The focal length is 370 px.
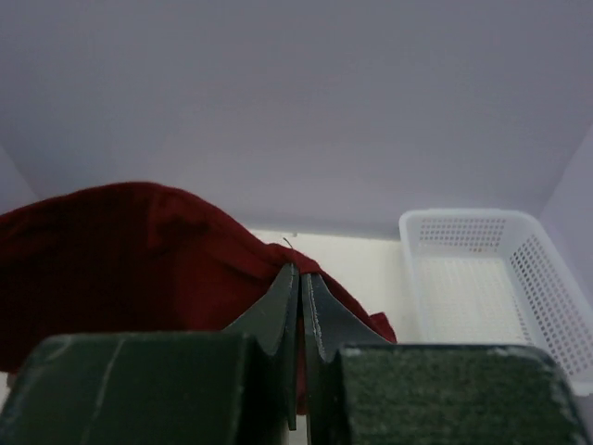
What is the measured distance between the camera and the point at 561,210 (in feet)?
2.18

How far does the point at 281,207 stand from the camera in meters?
0.82

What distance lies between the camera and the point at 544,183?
2.219ft

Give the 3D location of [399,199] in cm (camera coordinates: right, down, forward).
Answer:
(19.9, -5.9, 75.6)

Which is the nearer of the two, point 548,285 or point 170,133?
point 548,285

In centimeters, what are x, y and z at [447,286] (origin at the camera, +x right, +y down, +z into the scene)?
(28.0, 11.3, 71.0)

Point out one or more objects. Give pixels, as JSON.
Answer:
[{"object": "maroon cloth", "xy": [120, 268]}, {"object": "white mesh basket", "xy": [483, 278]}]

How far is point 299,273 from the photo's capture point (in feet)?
0.43

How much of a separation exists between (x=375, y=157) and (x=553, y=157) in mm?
311

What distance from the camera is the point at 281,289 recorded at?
0.11m

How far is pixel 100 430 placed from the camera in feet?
0.10

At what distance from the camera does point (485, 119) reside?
610mm

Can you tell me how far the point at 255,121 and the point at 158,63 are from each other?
0.630 feet

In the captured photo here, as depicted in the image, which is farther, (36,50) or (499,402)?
(36,50)

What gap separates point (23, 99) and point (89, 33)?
0.24m

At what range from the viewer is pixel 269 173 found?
0.76 m

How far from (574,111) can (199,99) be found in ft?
2.09

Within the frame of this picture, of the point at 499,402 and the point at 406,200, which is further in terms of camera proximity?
the point at 406,200
